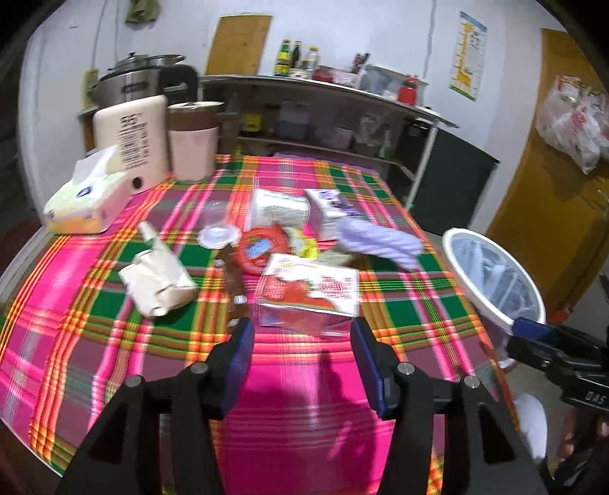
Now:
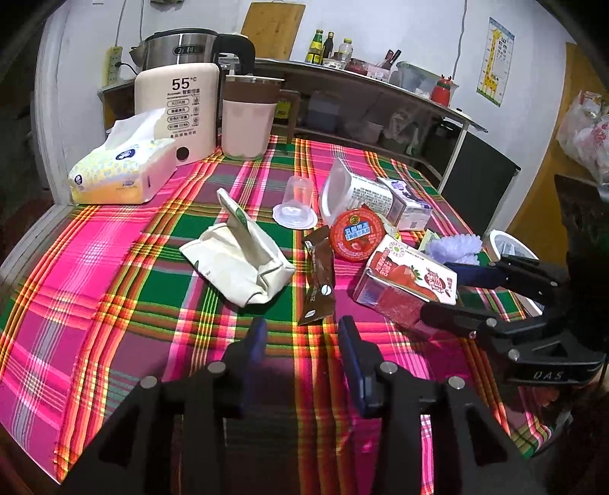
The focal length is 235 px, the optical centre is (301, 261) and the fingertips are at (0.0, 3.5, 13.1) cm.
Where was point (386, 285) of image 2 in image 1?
[274, 308]
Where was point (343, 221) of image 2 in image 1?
[244, 241]
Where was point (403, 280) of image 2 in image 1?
[293, 297]
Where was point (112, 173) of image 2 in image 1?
[74, 209]
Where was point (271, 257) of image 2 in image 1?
[162, 279]
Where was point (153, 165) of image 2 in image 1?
[106, 199]
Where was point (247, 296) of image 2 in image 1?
[149, 310]
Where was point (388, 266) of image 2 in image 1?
[277, 286]
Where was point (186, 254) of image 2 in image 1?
[123, 277]
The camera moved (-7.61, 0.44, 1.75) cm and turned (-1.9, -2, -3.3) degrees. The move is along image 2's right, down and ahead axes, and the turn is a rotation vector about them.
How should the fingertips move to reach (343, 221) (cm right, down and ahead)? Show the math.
Match in image 1: (244, 241)
Lens distortion: small
Without the rotation = (244, 241) rotated by (1.9, 2, 3.3) degrees = (254, 230)
Disparity in x = 254 - 343 = -89 px
Pixels from centre = 254 - 301 = -47 px
Depth = (focal length * move right - pixels from centre * move ahead) / disparity = (235 * (-7.61) - (-47) * 1.75) / (-89) = (-1788.35 - (-82.25)) / (-89) = -1706.1 / (-89) = 19.2 cm
Right of the camera ≈ 3.6 cm
Down from the camera ≈ -3.4 cm
From the fingertips = (right, down, depth) - fingertips = (3.6, -3.4, 19.2) - (0.0, 3.5, 13.1) = (3.6, -6.9, 6.1) cm
Would the fingertips close on that exact spot? no
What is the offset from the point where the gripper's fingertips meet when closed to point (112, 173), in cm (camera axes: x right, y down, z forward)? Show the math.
Match in image 1: (74, 209)
Lens distortion: too large to triangulate
Depth ≈ 17.7 cm
Right of the camera ≈ -20.3 cm
Down from the camera ≈ -9.5 cm
From the fingertips = (right, down, depth) - fingertips = (-20.3, -9.5, 17.7) - (0.0, 3.5, 13.1) = (-20.3, -13.0, 4.6) cm
Would the fingertips close on that exact spot? no
